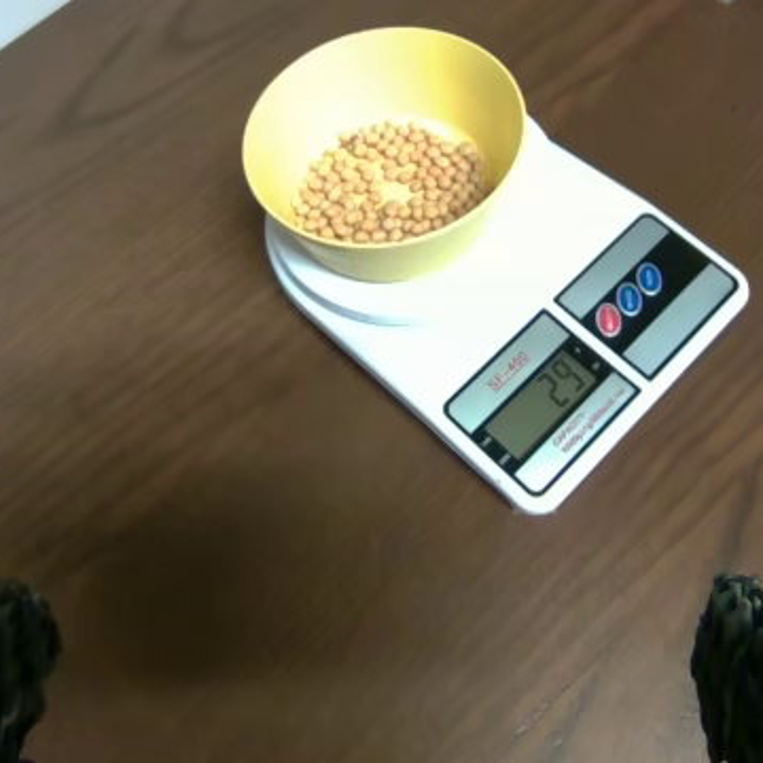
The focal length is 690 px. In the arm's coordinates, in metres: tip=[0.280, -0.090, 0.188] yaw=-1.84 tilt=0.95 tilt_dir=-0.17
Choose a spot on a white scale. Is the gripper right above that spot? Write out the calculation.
White scale: at (528, 346)
Where the gripper would land: (444, 701)
Gap right in the picture ≈ 0.043 m
Gap up in the picture ≈ 0.141 m
Picture right, in the arm's axes = (cos(yaw), sin(yaw)) = (cos(-1.84), sin(-1.84)) = (-0.266, -0.964)
Picture up, in the arm's axes = (-sin(yaw), cos(yaw)) = (0.964, -0.266)
Move = gap right × picture right + gap up × picture up = 0.043 × (-0.266, -0.964) + 0.141 × (0.964, -0.266) = (0.124, -0.079) m
Target = tip + move = (0.280, -0.090) + (0.124, -0.079) = (0.404, -0.169) m
Distance to move = √(0.124² + (-0.079)²) = 0.147 m
Lined up (within 0.02 m)? 0.147 ≥ 0.02, so no
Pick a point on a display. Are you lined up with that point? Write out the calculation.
Display: at (560, 384)
Where the gripper would land: (444, 701)
Gap right in the picture ≈ 0.055 m
Gap up in the picture ≈ 0.123 m
Picture right, in the arm's axes = (cos(yaw), sin(yaw)) = (cos(-1.84), sin(-1.84)) = (-0.266, -0.964)
Picture up, in the arm's axes = (-sin(yaw), cos(yaw)) = (0.964, -0.266)
Move = gap right × picture right + gap up × picture up = 0.055 × (-0.266, -0.964) + 0.123 × (0.964, -0.266) = (0.104, -0.086) m
Target = tip + move = (0.280, -0.090) + (0.104, -0.086) = (0.384, -0.176) m
Distance to move = √(0.104² + (-0.086)²) = 0.135 m
Lined up (within 0.02 m)? 0.135 ≥ 0.02, so no
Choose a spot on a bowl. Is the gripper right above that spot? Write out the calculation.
Bowl: at (405, 75)
Where the gripper would land: (444, 701)
Gap right in the picture ≈ -0.004 m
Gap up in the picture ≈ 0.261 m
Picture right, in the arm's axes = (cos(yaw), sin(yaw)) = (cos(-1.84), sin(-1.84)) = (-0.266, -0.964)
Picture up, in the arm's axes = (-sin(yaw), cos(yaw)) = (0.964, -0.266)
Move = gap right × picture right + gap up × picture up = -0.004 × (-0.266, -0.964) + 0.261 × (0.964, -0.266) = (0.253, -0.066) m
Target = tip + move = (0.280, -0.090) + (0.253, -0.066) = (0.533, -0.156) m
Distance to move = √(0.253² + (-0.066)²) = 0.261 m
Lined up (within 0.02 m)? 0.261 ≥ 0.02, so no
